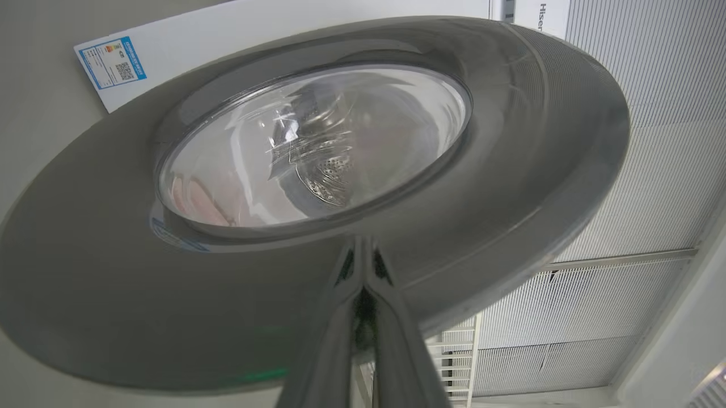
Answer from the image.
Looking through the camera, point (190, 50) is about 429 millimetres away.
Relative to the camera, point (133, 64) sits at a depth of 437 millimetres.
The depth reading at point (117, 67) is 437 millimetres.
